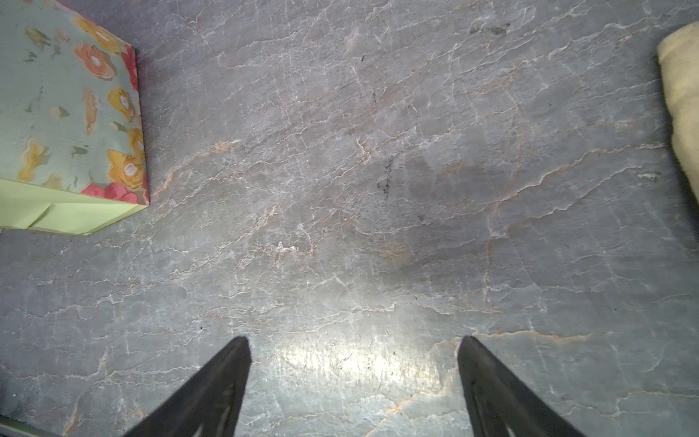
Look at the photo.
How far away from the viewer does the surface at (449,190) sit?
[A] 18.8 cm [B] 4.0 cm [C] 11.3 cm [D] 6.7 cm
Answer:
A
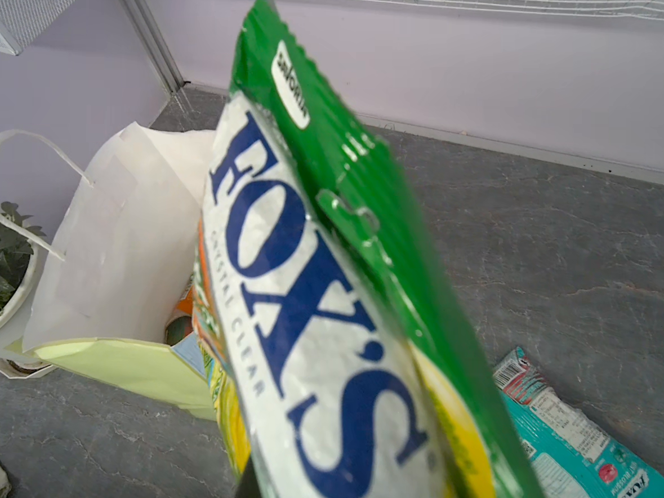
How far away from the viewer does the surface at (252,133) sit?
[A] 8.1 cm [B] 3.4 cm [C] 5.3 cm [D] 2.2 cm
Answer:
A
